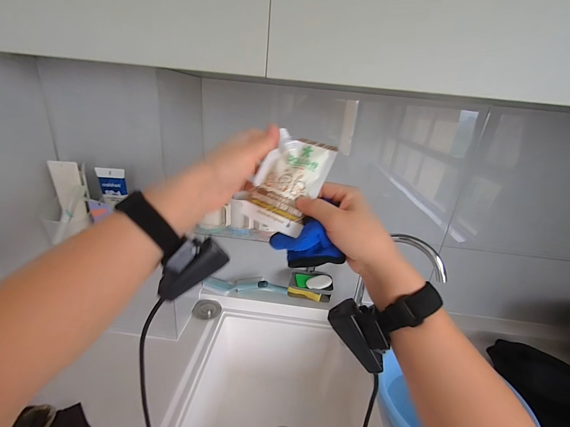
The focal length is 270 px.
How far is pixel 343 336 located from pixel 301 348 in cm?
74.9

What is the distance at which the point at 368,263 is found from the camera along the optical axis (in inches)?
10.90

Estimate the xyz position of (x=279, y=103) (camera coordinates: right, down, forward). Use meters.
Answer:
(-0.017, -0.333, 0.826)

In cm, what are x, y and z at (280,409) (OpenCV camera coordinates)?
(-1.4, 61.9, 86.0)

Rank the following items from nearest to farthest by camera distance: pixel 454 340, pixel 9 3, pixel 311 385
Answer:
pixel 454 340 → pixel 9 3 → pixel 311 385

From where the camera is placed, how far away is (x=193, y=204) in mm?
266

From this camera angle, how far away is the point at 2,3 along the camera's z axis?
0.425 m

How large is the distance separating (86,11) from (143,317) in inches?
27.26

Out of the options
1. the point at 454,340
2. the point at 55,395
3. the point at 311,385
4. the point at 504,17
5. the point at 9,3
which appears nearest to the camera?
the point at 454,340

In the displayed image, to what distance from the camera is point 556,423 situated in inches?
22.81

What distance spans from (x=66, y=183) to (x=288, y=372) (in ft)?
2.721

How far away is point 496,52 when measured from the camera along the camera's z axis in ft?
1.661

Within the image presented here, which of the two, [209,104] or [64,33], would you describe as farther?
[209,104]

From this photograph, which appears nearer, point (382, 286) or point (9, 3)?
point (382, 286)

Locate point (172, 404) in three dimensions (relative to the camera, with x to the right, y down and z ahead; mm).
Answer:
(-254, 433, 618)

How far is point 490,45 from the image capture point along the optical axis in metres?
0.516

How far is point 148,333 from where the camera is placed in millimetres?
708

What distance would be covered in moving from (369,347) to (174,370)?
614 mm

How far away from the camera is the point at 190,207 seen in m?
0.264

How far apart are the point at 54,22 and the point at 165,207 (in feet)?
1.723

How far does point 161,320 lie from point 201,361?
155mm

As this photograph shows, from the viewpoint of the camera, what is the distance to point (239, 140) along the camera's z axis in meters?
0.294

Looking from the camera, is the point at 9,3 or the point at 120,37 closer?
the point at 9,3
